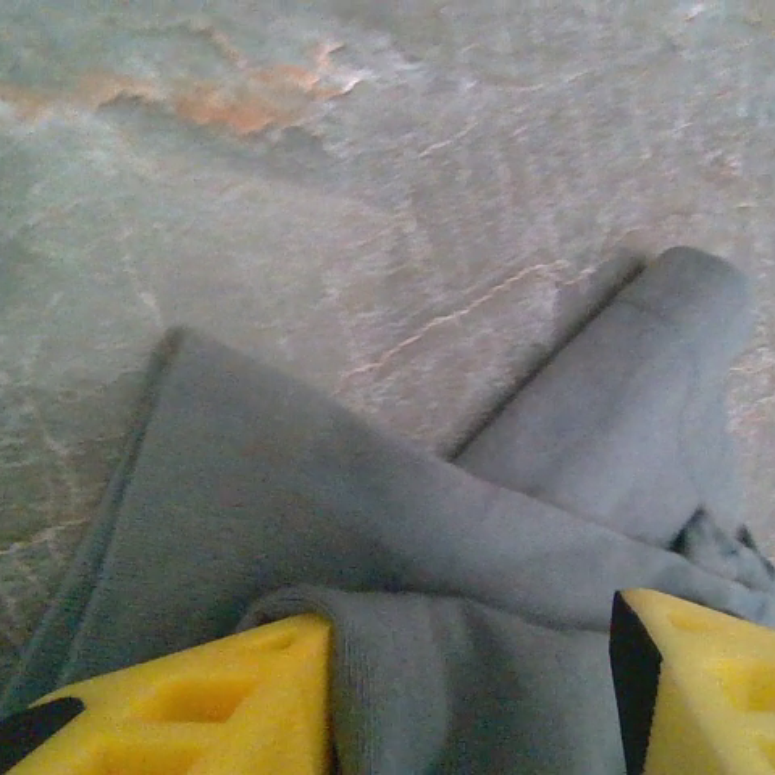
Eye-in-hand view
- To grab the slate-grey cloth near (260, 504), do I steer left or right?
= left
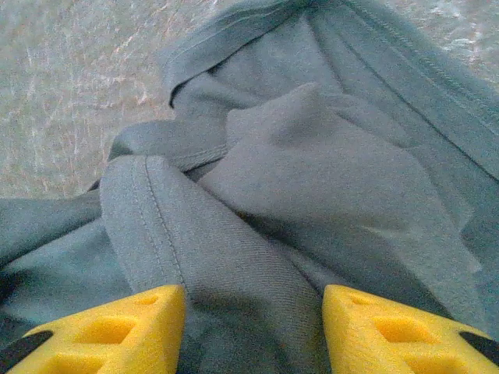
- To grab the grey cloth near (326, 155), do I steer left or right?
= right
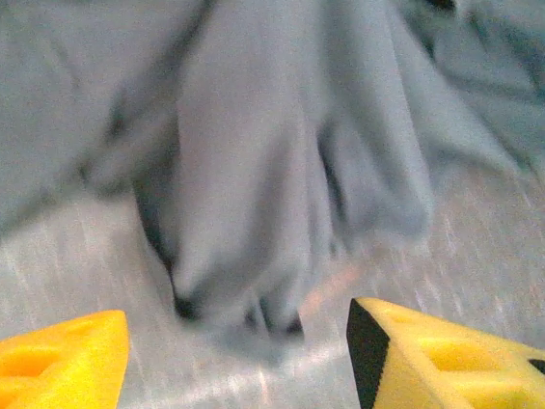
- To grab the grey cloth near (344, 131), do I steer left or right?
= right
